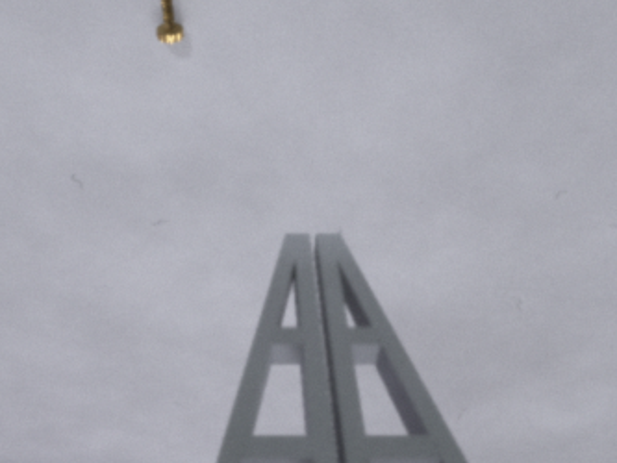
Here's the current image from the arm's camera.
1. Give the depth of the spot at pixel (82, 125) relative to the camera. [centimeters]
17.9
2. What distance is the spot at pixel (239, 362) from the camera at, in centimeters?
28.8
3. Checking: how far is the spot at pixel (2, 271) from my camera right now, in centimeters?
23.1
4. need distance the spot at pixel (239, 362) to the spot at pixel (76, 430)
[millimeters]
121
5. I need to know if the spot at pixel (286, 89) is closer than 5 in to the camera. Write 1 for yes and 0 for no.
0
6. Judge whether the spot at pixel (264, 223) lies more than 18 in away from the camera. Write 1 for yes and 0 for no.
0
